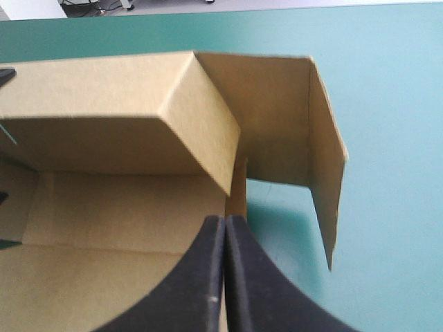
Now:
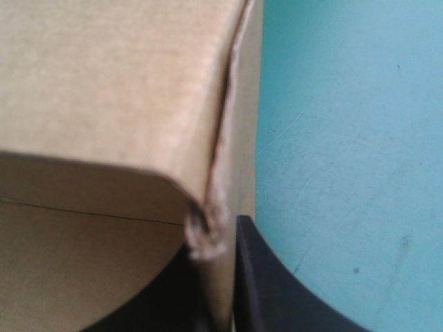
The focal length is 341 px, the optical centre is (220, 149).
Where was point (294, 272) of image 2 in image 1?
[269, 187]
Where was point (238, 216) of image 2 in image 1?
on the gripper
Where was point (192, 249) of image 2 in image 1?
on the gripper
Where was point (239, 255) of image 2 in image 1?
on the gripper
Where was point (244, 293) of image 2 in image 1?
on the gripper
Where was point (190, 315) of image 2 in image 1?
on the gripper
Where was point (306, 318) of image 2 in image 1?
on the gripper
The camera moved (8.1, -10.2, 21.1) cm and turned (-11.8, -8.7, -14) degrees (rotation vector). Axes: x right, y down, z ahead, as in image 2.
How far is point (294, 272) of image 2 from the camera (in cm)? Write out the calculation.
Match in image 1: (269, 187)
Lens distortion: small
Corrected for the turn = (269, 187) rotated by (11.8, 8.7, 14) degrees = (320, 135)
Shift in y = 135 - 272 = -137 px
Pixels from centre = 135 - 149 = -14 px
Depth = (focal length * move down - pixels from centre * move ahead) / shift = (341 * (-10.2) - (-14) * 21.1) / (-137) = (-3478.2 - (-295.4)) / (-137) = -3182.8 / (-137) = 23.2 cm
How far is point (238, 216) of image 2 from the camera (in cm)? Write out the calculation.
Match in image 1: it moves with the camera, so can't triangulate
Estimated depth: about 11.5 cm
